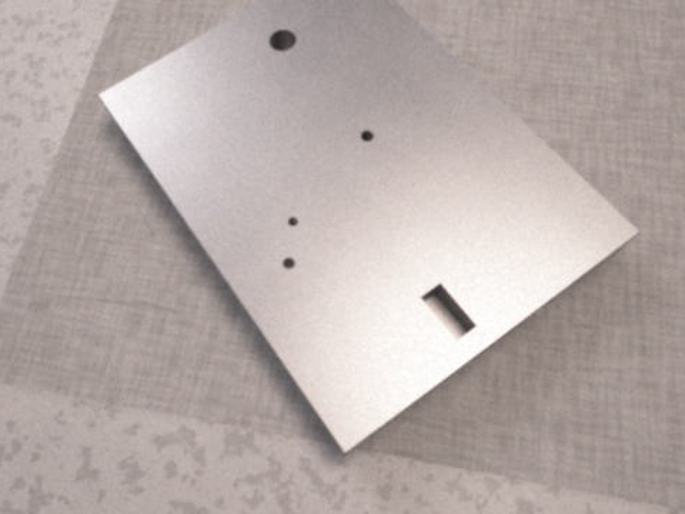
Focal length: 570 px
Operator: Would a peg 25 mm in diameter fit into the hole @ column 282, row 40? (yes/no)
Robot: no
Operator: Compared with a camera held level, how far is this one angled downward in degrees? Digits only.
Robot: 68
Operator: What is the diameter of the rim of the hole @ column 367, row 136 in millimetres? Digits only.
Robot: 6
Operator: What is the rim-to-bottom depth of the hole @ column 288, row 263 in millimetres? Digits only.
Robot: 8
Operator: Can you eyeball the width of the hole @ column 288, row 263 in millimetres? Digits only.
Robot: 5
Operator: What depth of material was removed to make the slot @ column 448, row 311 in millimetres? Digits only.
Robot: 16
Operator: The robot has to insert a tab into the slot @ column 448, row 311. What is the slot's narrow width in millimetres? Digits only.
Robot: 11
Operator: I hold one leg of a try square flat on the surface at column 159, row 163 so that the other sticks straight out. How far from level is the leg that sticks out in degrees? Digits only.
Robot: 89
